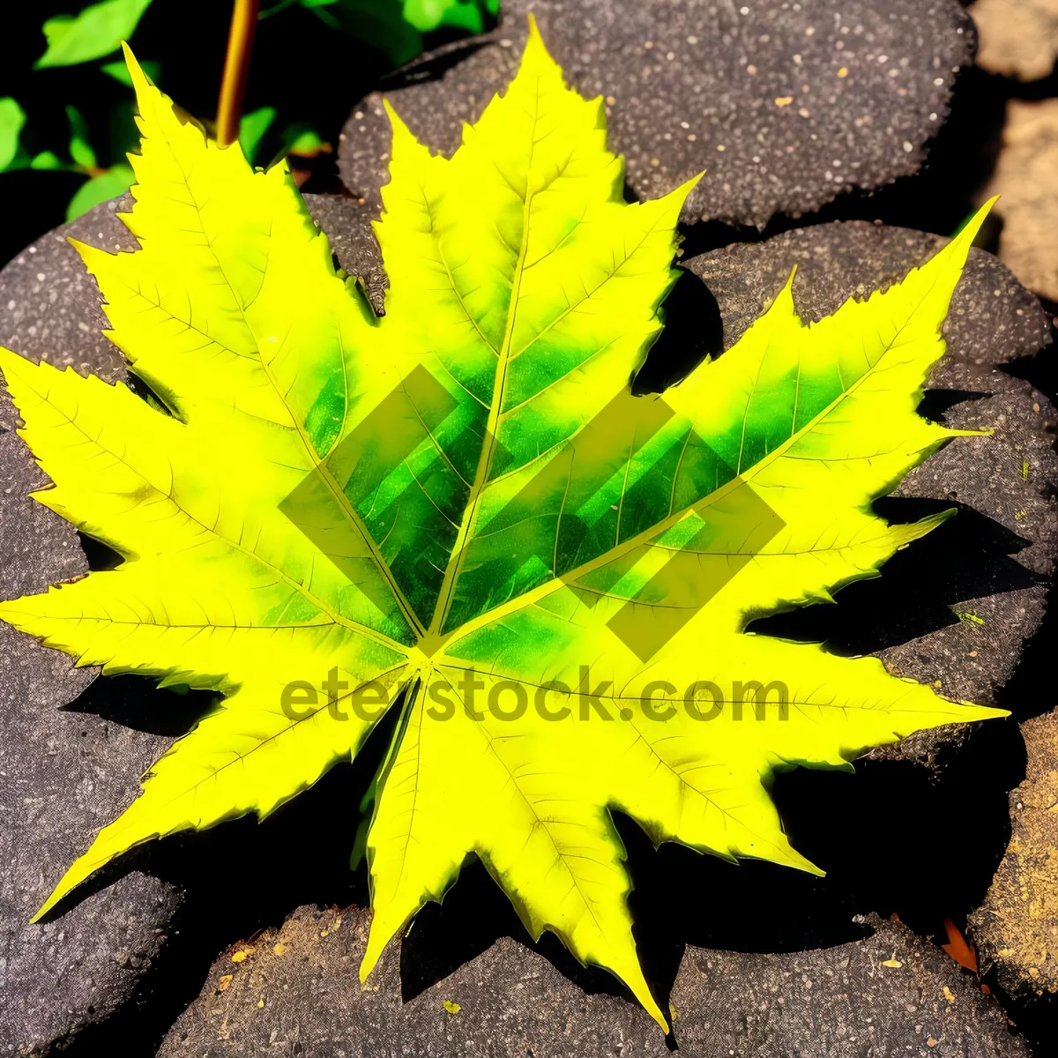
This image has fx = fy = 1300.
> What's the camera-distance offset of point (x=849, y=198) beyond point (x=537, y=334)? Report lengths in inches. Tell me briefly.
Close to 2.3 in.
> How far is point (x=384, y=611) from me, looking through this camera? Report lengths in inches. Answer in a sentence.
Its depth is about 7.7 in.
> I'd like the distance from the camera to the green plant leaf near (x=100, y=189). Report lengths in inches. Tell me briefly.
Close to 10.6 in.
